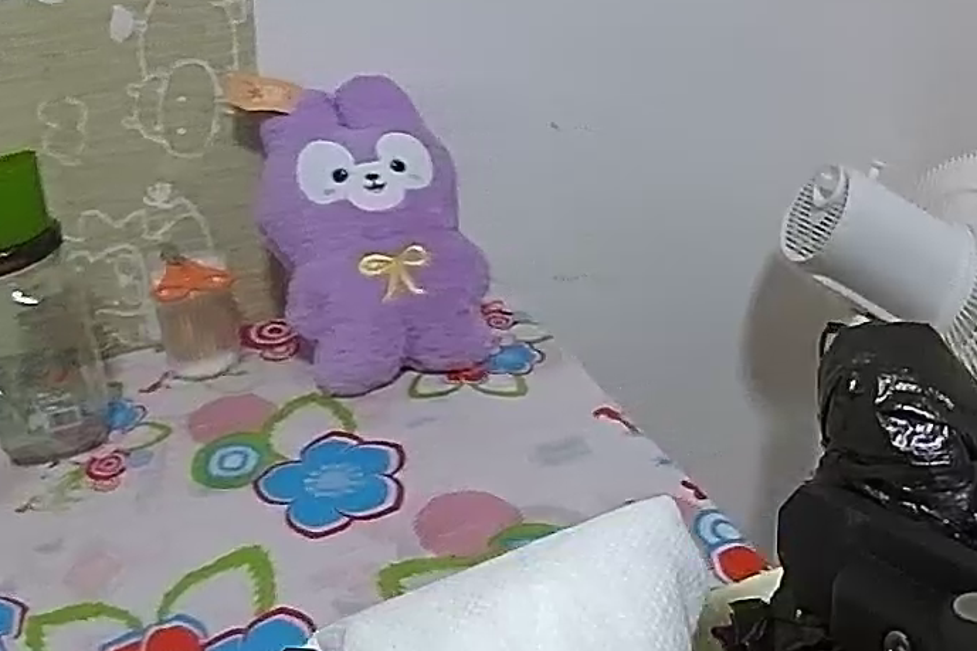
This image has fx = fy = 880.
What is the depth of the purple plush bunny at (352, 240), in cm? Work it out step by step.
Actual size: about 11.7 cm
Endpoints: (283, 262), (455, 208)
Size in pixels = sqrt((455 - 283)^2 + (262 - 208)^2) = 180 px
Distance = focal length * actual size / size in pixels = 880 * 11.7 / 180 = 57.2 cm
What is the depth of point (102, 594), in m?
0.397
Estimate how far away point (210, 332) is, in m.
0.563
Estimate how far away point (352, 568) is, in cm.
41.1
